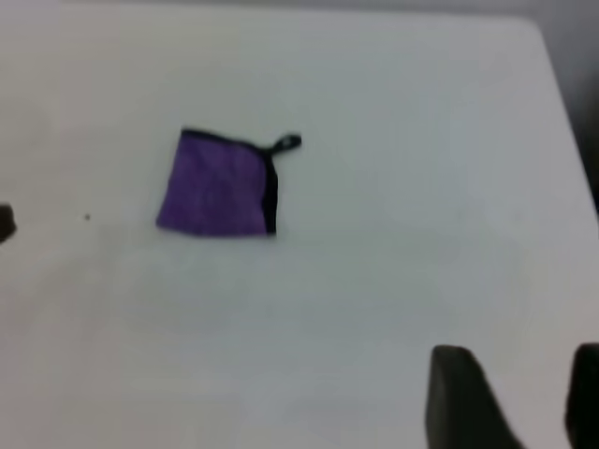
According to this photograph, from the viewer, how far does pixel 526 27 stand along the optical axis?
0.736m

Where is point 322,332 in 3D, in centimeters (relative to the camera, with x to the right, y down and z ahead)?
(2.5, 9.3, 51.4)

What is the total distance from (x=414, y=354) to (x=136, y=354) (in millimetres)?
244

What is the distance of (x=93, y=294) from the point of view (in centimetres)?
52.7

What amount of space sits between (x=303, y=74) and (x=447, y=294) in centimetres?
31.6

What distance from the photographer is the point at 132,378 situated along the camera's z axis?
1.603 ft

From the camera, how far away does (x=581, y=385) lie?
0.122 meters

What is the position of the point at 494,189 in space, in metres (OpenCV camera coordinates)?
(0.210, -0.042, 0.601)

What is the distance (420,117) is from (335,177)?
0.433 ft

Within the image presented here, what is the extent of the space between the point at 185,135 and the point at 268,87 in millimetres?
126

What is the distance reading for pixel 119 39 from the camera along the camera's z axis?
2.315 ft

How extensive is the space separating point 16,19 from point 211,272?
0.445 meters

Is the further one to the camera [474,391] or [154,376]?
[154,376]

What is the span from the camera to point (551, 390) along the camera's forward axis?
493 mm

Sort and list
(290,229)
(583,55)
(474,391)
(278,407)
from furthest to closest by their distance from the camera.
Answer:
(583,55)
(290,229)
(278,407)
(474,391)

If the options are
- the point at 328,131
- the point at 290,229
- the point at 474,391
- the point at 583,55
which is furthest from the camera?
the point at 583,55

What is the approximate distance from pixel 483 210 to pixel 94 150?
1.358ft

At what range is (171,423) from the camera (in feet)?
1.542

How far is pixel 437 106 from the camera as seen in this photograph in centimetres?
66.1

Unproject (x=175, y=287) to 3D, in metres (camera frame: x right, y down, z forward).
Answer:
(-0.111, 0.055, 0.533)

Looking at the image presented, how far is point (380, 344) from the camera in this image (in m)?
0.510

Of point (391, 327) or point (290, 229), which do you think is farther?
point (290, 229)

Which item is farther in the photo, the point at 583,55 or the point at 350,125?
the point at 583,55
